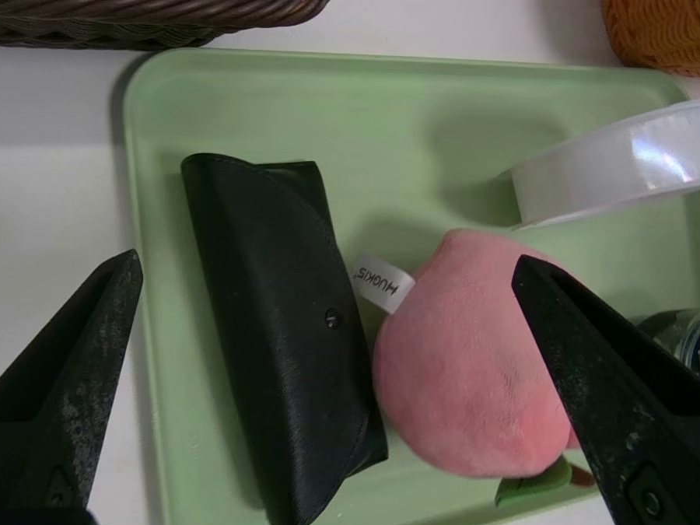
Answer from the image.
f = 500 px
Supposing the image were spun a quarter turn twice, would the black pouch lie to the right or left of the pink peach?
right

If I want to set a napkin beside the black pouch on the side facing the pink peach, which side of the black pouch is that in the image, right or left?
right

